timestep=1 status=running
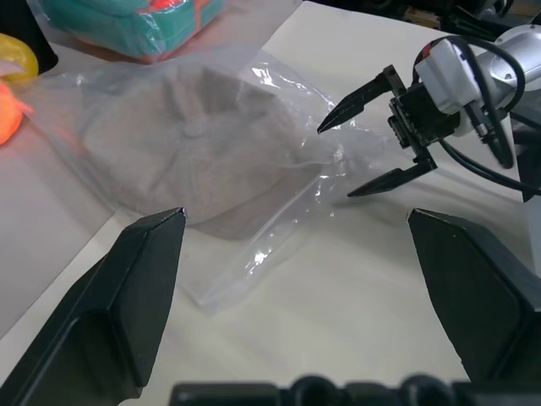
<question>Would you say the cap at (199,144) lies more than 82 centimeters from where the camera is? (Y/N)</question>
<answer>N</answer>
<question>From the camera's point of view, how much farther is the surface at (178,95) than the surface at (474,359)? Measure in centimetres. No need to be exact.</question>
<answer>33</answer>
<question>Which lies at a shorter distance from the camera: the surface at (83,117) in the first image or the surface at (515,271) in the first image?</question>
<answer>surface at (515,271) in the first image</answer>
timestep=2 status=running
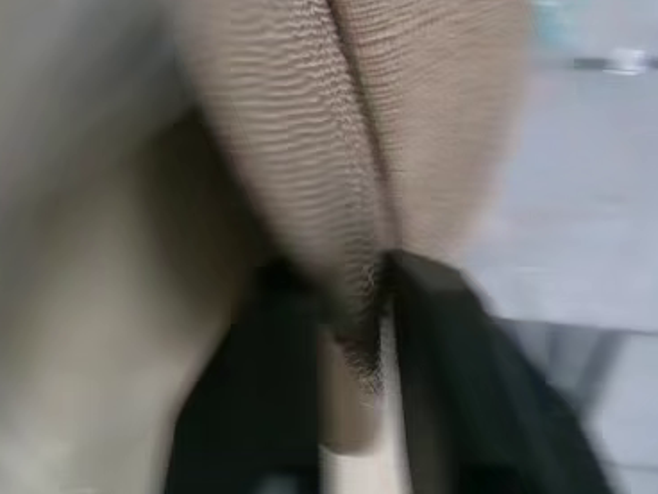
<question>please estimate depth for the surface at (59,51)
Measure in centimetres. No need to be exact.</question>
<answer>9</answer>
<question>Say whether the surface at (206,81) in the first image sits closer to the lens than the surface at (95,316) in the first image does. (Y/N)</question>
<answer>N</answer>
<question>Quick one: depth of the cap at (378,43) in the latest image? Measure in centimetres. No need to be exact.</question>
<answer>9</answer>
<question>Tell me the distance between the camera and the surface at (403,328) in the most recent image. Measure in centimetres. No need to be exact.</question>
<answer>8</answer>
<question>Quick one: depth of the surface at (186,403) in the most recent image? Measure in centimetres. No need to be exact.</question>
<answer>7</answer>
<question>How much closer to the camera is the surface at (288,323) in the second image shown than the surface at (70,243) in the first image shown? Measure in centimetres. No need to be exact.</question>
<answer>20</answer>
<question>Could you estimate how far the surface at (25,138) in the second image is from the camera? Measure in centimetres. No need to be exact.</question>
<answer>10</answer>
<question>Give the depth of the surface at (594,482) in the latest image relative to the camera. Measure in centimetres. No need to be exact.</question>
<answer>7</answer>
